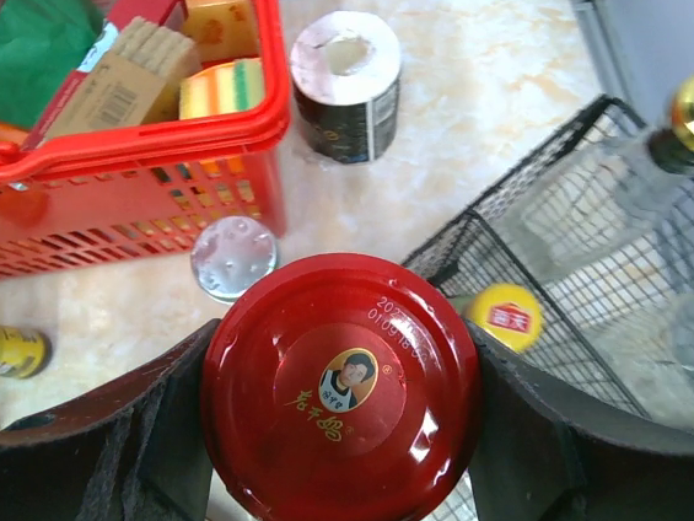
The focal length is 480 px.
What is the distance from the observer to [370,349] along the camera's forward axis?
11.1 cm

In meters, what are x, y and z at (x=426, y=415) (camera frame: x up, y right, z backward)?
(-0.035, 0.018, -0.108)

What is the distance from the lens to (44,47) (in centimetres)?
39.0

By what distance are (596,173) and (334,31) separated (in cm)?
28.6

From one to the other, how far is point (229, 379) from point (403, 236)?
0.38m

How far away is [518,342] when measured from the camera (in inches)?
8.54

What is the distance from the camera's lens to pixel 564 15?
0.55 m

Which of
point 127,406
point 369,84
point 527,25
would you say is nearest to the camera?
point 127,406

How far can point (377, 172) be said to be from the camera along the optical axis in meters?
0.49

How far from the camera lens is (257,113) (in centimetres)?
23.9

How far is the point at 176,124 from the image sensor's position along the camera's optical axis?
0.777 feet

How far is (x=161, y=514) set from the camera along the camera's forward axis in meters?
0.09

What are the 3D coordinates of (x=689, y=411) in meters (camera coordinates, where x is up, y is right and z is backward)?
(-0.069, 0.158, -0.215)

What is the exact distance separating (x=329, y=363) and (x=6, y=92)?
419 mm

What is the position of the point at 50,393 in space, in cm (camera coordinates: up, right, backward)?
(-12.1, -26.9, -43.8)

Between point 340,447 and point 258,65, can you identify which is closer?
point 340,447

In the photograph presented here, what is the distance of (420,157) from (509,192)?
9.53 inches

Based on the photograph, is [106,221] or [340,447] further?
[106,221]

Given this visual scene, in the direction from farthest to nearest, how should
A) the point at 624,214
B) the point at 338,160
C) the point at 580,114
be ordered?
the point at 338,160
the point at 580,114
the point at 624,214

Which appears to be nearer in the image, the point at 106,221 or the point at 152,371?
the point at 152,371

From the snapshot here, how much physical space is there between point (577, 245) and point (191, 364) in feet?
0.71

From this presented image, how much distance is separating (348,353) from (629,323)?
20.5cm

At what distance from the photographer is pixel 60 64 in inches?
15.73
